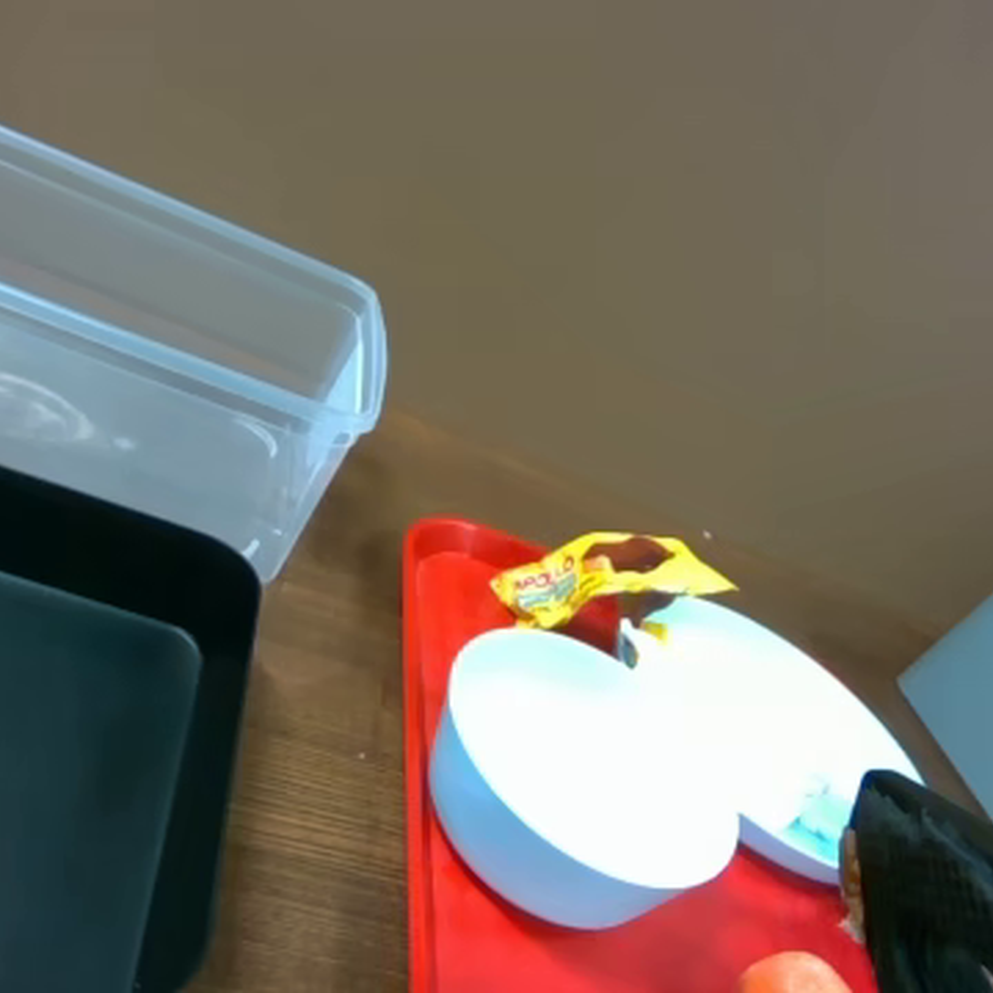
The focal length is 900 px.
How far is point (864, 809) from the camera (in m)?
0.092
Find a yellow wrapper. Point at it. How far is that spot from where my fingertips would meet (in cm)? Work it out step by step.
Where the fingertips would meet: at (410, 816), depth: about 9.5 cm
Yellow wrapper: at (605, 564), depth: about 43.6 cm
Forward = object depth - fingertip depth = 43.6 - 9.5 = 34.1 cm
Right of the fingertips: about 9.1 cm
Down from the fingertips: about -0.3 cm
Total distance = sqrt(forward^2 + right^2 + down^2) = sqrt(34.1^2 + 9.1^2 + (-0.3)^2) = 35.3 cm
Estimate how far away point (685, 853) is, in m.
0.308
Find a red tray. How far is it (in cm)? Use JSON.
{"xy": [759, 911], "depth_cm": 36.1}
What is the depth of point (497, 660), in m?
0.354
